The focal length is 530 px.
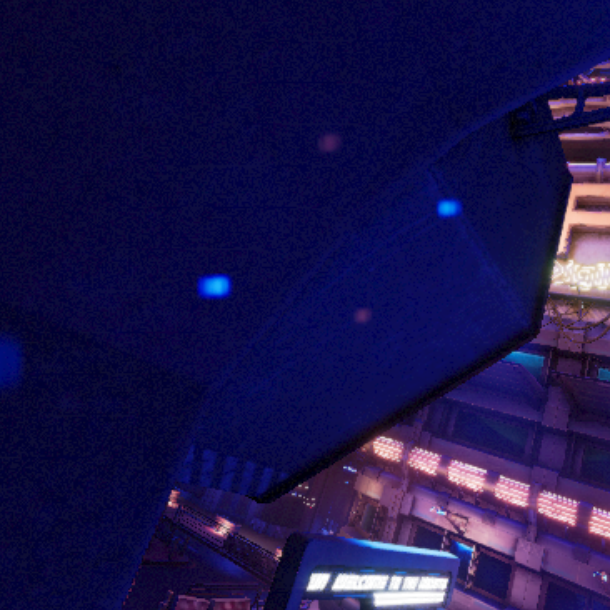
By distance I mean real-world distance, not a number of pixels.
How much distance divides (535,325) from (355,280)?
3.42m

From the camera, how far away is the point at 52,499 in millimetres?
2684

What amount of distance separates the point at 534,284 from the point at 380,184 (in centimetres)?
495

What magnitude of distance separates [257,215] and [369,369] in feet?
14.0

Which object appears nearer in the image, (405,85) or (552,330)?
(405,85)

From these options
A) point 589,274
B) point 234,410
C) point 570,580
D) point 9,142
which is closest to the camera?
point 9,142

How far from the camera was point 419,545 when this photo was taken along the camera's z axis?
71.5ft

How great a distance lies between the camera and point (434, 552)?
9655 mm

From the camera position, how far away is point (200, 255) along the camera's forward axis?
2.74 meters

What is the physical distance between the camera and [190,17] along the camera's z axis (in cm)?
204

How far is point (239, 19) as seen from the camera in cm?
211

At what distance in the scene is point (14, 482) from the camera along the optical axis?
2.53 meters

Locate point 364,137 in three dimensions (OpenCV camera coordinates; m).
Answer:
(0.33, -0.91, 2.77)

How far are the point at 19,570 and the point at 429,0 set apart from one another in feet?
10.4

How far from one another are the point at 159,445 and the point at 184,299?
2.77 ft

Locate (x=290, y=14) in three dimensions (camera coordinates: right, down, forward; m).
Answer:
(-0.06, -1.26, 2.16)

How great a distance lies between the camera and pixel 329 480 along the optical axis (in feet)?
187

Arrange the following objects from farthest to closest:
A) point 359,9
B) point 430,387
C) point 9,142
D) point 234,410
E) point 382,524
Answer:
point 382,524, point 430,387, point 234,410, point 359,9, point 9,142

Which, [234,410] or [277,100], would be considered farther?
[234,410]

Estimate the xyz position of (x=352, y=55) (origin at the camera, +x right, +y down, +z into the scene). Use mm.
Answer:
(232, -1196, 2404)

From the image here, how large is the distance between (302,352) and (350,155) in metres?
3.44

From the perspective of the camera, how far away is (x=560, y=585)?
60.8ft

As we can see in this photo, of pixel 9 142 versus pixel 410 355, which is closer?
pixel 9 142
